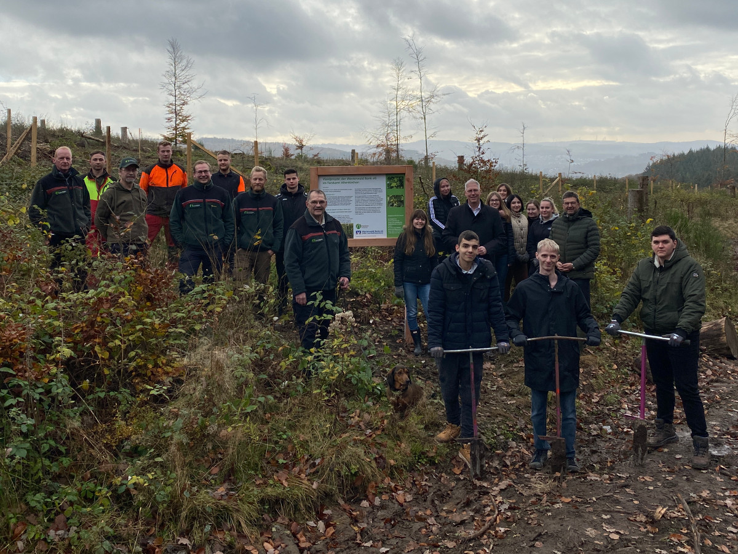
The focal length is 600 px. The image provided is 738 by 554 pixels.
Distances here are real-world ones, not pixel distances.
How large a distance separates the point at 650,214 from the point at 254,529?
14.2m

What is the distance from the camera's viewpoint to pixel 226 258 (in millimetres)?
7637

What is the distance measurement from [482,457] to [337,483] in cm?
141

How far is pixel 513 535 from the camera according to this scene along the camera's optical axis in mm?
4668

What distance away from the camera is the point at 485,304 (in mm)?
5715

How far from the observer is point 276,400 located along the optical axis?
6.08 metres

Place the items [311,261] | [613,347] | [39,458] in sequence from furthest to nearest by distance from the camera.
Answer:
1. [613,347]
2. [311,261]
3. [39,458]

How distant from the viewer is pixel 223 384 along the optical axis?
5.69m

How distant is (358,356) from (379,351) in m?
1.18

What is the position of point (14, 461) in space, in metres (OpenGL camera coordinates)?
(-2.62, -1.36, -4.45)

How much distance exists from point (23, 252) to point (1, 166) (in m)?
9.78

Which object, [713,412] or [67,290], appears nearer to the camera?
[67,290]

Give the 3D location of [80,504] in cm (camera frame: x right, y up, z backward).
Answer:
(-218, -171, -455)

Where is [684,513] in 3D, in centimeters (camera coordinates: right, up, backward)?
(252, -189, -481)

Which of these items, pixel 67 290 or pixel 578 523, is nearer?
pixel 578 523

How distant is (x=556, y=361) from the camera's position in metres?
5.48

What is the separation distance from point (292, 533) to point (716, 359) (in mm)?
7562

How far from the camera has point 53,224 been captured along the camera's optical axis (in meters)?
7.45

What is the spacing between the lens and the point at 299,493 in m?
5.04

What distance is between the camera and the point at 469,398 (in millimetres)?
5941

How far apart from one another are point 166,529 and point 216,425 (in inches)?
39.7

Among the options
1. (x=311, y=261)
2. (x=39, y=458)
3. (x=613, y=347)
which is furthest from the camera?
(x=613, y=347)

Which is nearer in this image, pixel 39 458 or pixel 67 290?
pixel 39 458
